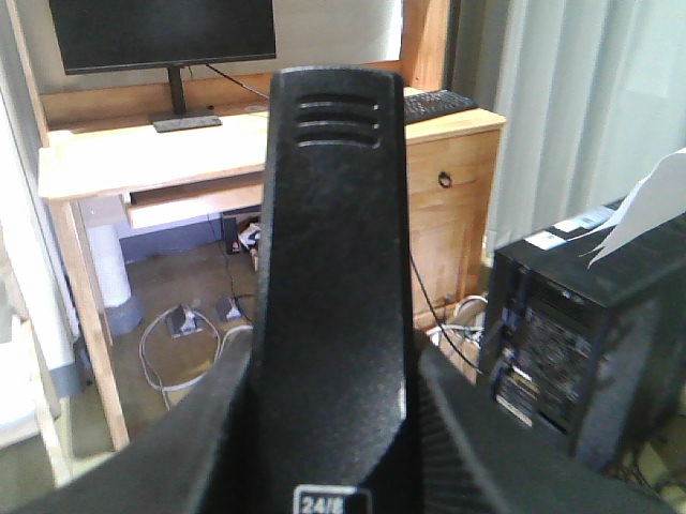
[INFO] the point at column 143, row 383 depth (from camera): 1.582 metres
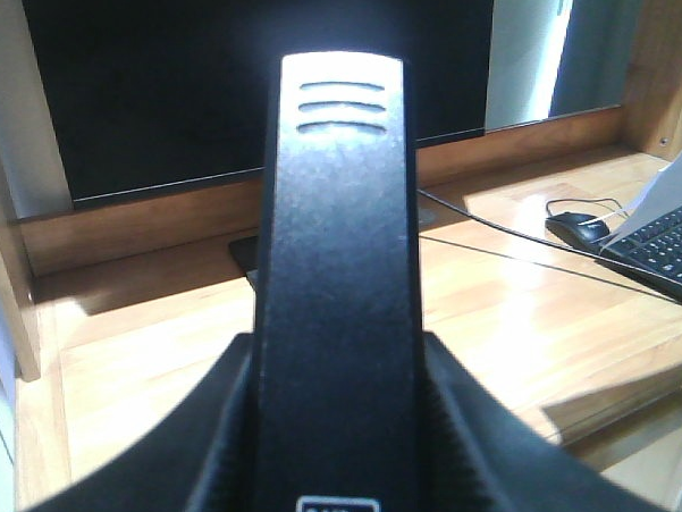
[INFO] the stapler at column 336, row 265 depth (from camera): 0.104 metres
